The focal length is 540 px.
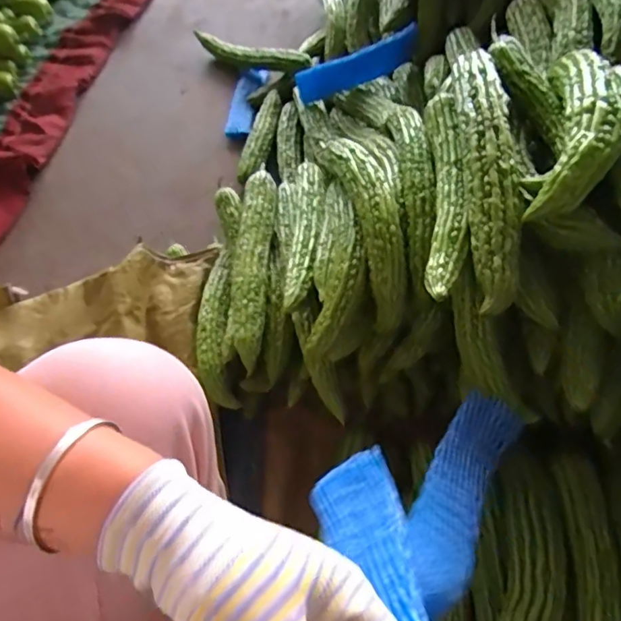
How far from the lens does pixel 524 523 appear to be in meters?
0.550

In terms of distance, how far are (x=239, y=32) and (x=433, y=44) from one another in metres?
0.596

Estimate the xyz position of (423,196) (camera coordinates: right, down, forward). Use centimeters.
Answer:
(11.8, -11.9, 56.2)

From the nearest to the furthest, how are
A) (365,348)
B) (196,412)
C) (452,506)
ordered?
(196,412)
(452,506)
(365,348)

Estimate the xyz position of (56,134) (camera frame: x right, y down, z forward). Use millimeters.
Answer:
(-518, -359, 1089)

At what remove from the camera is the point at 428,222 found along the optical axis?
0.552 metres

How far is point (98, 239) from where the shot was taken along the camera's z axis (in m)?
0.935

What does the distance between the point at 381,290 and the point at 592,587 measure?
1.150 ft

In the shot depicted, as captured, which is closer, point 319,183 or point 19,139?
point 319,183

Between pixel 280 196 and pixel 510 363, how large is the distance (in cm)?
39.1

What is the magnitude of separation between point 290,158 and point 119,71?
0.498 metres

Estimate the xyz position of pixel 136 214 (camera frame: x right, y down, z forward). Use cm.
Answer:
(-31.2, -17.3, 96.0)

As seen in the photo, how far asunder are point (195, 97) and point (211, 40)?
0.157 metres

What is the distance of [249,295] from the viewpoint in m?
0.678

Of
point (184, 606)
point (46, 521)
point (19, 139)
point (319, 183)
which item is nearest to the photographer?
point (184, 606)

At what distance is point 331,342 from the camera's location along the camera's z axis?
0.559 m

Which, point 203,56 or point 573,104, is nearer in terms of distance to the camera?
point 573,104

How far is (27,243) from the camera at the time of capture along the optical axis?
0.919 m

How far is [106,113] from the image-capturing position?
3.514ft

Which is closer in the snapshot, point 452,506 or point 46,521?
point 46,521

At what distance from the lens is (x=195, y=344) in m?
0.703

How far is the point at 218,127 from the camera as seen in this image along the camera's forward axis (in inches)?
41.55

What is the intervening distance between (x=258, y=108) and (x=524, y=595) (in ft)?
3.052
